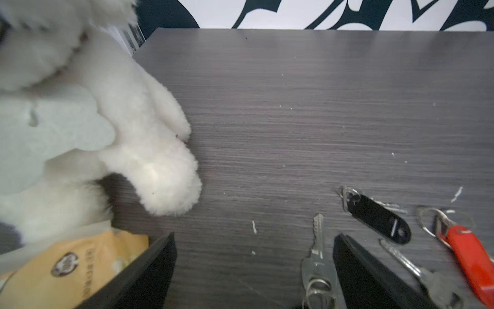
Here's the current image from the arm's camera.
Operator: Please find the distance between the tan paper packet @ (66, 270) and the gripper's fingertips. Round it.
Robot: 10 cm
Operator: Whether the bare silver key @ (318, 256) is to the gripper's right. Answer yes or no.
Robot: yes
Operator: What is the projected distance from the fingertips to the bare silver key @ (318, 256) along the approach direction? Round it.
Robot: 2 cm
Operator: Tell me how far the end effector's fingertips are from the black-tagged key @ (379, 222). Round it.
Robot: 12 cm
